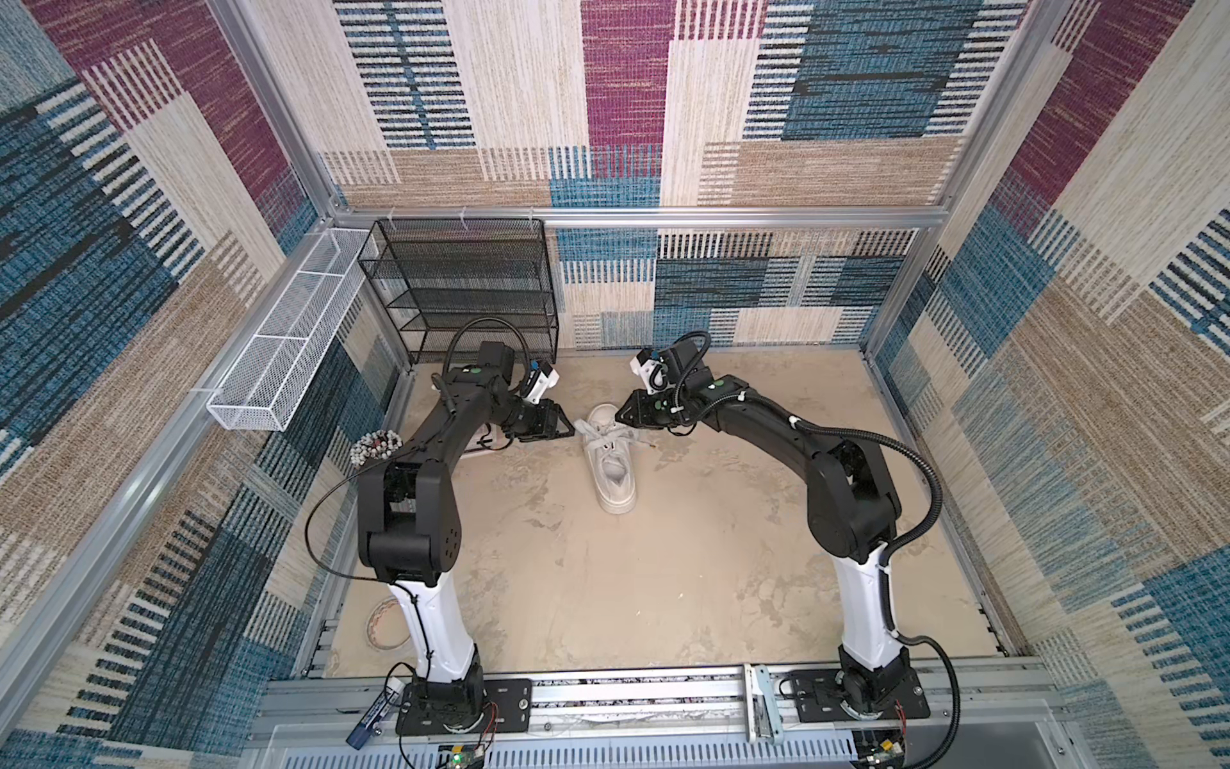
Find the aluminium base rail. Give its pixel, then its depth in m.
(970, 698), 0.752 m
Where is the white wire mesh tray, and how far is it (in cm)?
(261, 389), 71.2 cm
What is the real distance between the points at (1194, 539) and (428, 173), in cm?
122.4
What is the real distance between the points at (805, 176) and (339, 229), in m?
0.904
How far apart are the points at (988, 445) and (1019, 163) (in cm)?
47.6
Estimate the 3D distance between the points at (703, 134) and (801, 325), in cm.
55.3
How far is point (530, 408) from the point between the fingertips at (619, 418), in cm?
19.0
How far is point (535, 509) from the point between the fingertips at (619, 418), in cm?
24.8
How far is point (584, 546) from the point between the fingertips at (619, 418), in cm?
24.9
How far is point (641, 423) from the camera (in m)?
0.835
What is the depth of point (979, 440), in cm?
90.6
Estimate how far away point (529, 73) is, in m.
0.770
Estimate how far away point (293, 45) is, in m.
0.742
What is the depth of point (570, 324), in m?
1.195
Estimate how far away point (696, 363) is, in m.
0.773
